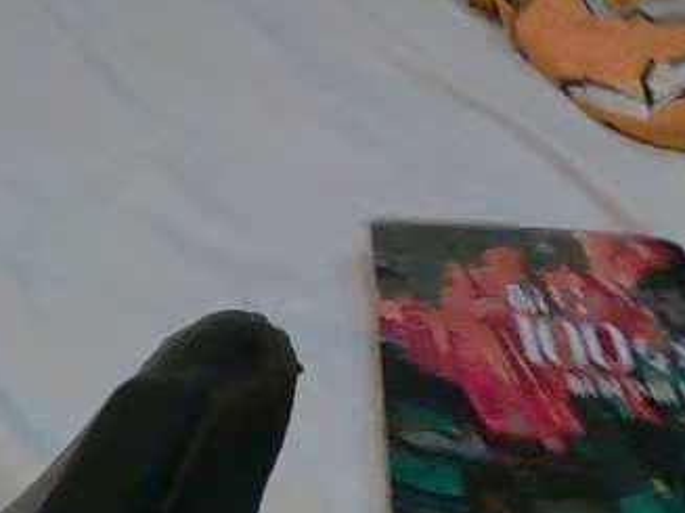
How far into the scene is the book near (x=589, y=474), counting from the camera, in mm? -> around 260 mm
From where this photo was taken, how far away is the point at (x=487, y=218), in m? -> around 0.381 m
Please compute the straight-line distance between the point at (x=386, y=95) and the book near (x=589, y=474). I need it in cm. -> around 27.4 cm
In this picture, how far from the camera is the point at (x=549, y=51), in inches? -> around 20.7 in
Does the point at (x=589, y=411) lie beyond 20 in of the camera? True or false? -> false
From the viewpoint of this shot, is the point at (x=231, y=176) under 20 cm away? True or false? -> false
